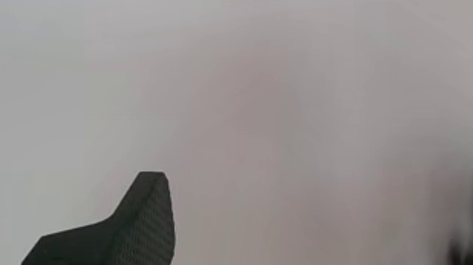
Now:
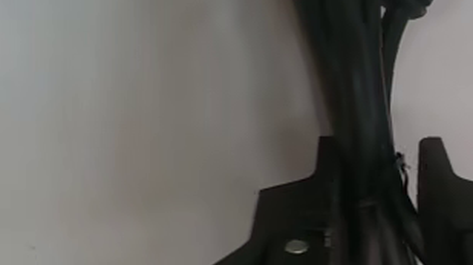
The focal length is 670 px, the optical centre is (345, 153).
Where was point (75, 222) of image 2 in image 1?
out of view
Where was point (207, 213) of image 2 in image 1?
out of view
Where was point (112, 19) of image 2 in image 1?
out of view
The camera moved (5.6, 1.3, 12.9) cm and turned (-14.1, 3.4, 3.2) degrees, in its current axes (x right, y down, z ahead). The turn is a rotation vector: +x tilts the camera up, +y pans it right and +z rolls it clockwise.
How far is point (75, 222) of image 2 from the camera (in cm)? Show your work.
In image 1: out of view, so can't triangulate
Depth by eye ~ 14.9 cm
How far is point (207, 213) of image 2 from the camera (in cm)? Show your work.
In image 1: out of view, so can't triangulate
Depth by eye ~ 16.2 cm
